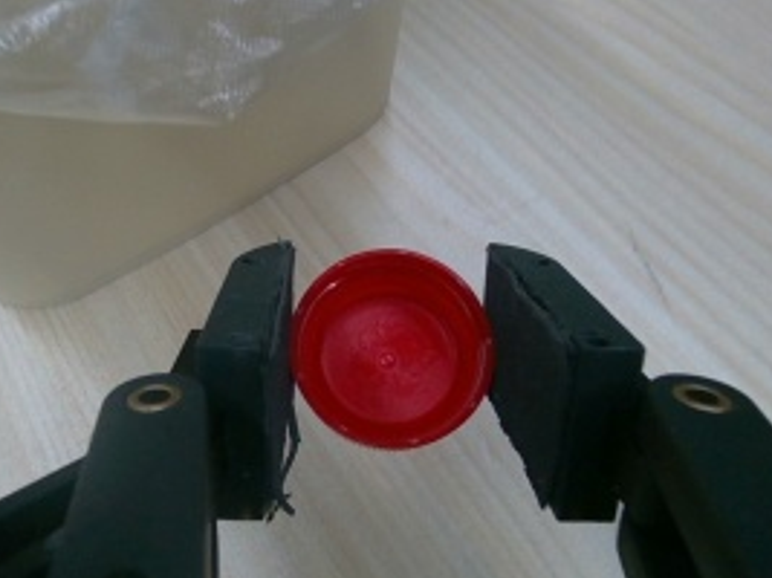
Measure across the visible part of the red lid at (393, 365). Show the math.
Physical size ≈ 2.8 cm
Edge pixels: (393, 249), (393, 446)
Size in pixels = 446 - 249 = 197 px
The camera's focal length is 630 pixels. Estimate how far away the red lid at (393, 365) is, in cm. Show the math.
Depth = focal length × physical size / size in pixels = 630 × 2.8 / 197 = 9.0 cm
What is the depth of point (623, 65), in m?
0.207
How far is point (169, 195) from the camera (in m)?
0.156
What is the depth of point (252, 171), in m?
0.172
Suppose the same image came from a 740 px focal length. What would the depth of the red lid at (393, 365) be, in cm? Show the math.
Depth = focal length × physical size / size in pixels = 740 × 2.8 / 197 = 10.5 cm
